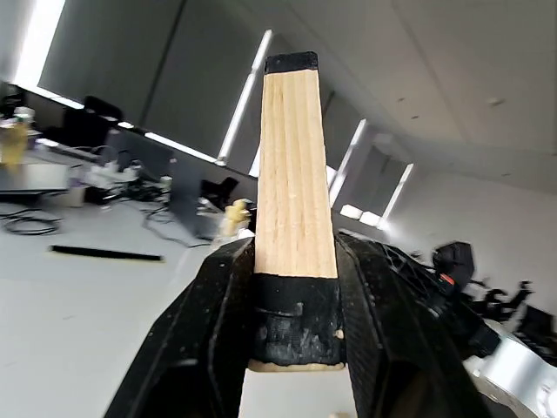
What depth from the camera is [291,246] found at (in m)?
0.10

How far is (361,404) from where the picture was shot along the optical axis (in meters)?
0.06

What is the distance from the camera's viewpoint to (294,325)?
84 millimetres

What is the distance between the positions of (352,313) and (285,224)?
43 mm

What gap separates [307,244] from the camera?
0.10 m

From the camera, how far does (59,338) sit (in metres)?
0.33

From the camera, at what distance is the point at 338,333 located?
83 mm

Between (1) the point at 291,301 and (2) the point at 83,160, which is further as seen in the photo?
(2) the point at 83,160

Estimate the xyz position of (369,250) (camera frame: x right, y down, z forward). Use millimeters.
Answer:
(24, 7, 79)

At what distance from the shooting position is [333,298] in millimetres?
87

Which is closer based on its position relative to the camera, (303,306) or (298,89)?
(303,306)

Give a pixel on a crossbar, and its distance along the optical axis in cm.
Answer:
[294, 173], 11.1 cm

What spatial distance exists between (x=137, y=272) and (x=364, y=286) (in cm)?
61.1

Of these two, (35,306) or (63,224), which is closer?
(35,306)

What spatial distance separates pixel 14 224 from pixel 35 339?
0.38 metres

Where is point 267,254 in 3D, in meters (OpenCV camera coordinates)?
(-0.007, 0.010, 0.095)

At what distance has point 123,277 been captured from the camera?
0.53m

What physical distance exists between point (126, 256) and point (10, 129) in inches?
26.74
